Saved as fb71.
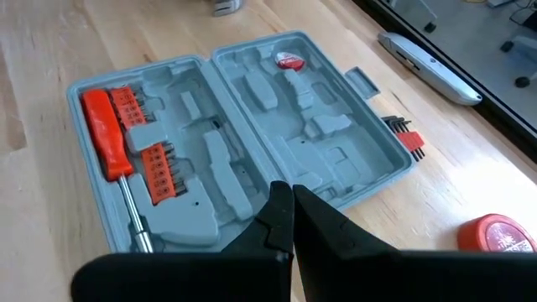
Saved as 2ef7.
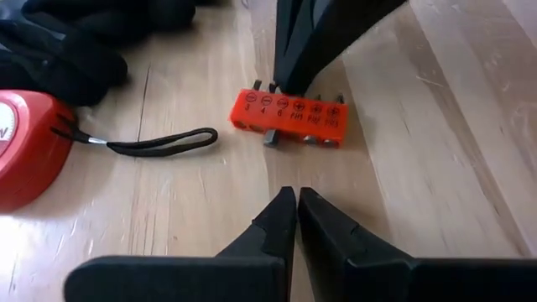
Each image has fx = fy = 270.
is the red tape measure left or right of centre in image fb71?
Right.
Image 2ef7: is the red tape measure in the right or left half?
Left.
